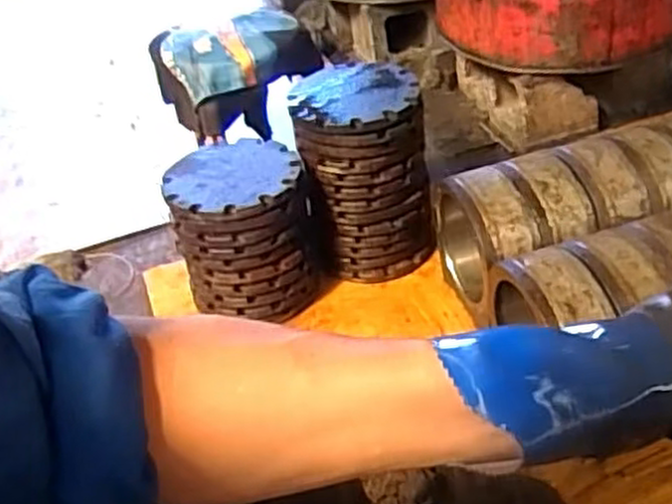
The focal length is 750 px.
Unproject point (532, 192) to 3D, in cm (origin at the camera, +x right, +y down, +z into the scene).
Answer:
(30.1, -9.1, 111.8)

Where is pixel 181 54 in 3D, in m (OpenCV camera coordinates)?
(-0.270, -0.359, 1.477)

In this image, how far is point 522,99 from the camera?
1580mm

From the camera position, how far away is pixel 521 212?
1093 millimetres

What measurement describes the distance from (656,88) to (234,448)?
165.9 centimetres

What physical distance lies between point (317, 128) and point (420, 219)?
0.26 metres

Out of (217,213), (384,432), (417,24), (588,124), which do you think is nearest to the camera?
(384,432)

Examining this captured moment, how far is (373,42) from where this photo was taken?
2.03m

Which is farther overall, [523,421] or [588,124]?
[588,124]

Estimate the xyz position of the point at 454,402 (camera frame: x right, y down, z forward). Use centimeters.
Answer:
(6.3, 7.9, 38.5)

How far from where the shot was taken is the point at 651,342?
1.203 ft

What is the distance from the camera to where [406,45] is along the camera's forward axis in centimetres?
199.8

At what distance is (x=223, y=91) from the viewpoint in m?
1.45

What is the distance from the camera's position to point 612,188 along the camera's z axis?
1.10 m

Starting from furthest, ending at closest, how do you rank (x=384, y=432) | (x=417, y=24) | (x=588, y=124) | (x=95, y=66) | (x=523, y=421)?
(x=95, y=66), (x=417, y=24), (x=588, y=124), (x=384, y=432), (x=523, y=421)

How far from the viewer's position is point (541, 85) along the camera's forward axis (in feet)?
5.09

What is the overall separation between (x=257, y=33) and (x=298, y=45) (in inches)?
3.85

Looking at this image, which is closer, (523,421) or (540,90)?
(523,421)

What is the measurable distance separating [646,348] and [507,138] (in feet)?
4.54

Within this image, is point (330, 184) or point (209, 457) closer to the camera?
point (209, 457)

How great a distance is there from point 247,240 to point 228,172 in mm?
116

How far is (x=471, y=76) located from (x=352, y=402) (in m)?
1.54

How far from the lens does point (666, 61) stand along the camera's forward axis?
173.5cm
